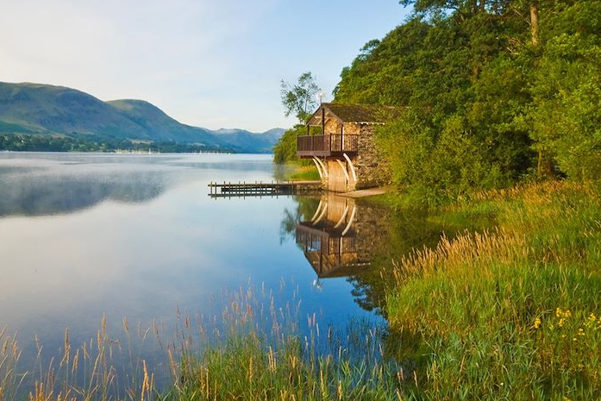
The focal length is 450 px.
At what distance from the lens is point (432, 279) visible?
440 inches

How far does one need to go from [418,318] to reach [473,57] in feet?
80.2

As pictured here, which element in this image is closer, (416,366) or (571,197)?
(416,366)

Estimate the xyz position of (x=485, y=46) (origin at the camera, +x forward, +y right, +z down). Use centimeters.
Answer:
(2897, 1171, -979)

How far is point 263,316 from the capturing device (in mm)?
11579

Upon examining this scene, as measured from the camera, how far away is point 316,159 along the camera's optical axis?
45592mm

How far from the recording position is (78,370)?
8.58m

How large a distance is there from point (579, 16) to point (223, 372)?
2279 cm

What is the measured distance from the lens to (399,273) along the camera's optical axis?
14836mm

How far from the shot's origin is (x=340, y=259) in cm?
1889

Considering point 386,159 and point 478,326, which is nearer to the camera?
point 478,326

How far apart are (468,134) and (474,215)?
18.0 feet

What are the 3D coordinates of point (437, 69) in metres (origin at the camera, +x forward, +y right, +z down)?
(30.46, 9.17, -8.76)

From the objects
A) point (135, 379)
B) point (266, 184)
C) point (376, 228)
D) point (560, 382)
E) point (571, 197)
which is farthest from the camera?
point (266, 184)

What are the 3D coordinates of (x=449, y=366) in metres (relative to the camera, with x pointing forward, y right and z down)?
(6.90, 2.28, 2.55)

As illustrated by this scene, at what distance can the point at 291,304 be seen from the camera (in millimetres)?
13036

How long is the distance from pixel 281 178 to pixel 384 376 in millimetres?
56054

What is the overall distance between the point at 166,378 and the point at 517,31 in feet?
103

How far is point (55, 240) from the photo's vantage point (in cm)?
2342

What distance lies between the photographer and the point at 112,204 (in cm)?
3818

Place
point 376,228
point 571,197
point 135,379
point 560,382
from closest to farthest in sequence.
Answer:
point 560,382
point 135,379
point 571,197
point 376,228

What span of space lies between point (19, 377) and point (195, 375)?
3652 mm
